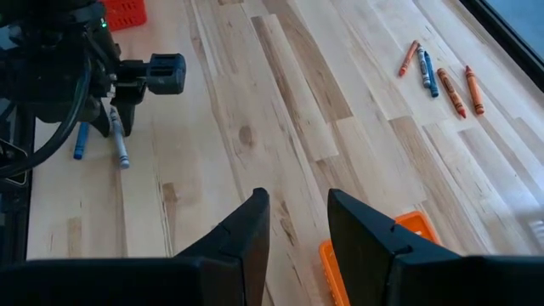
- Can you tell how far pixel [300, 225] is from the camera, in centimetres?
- approximately 31 cm
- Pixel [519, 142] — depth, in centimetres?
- approximately 39 cm
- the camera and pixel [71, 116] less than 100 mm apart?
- no
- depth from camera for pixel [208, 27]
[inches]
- approximately 17 in
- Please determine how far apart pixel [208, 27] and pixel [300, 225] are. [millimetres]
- approximately 342 mm
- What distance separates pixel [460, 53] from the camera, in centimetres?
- approximately 46 cm
